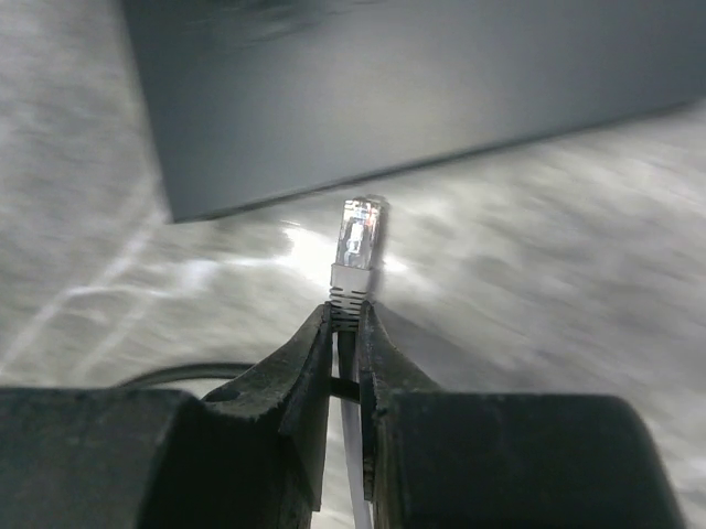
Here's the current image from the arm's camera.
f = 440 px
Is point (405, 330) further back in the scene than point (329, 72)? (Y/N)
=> Y.
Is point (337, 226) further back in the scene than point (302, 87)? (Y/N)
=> Y.
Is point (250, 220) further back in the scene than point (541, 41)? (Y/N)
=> Y.
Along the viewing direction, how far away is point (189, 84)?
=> 14.0 centimeters.
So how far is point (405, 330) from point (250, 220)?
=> 6.8 centimeters.
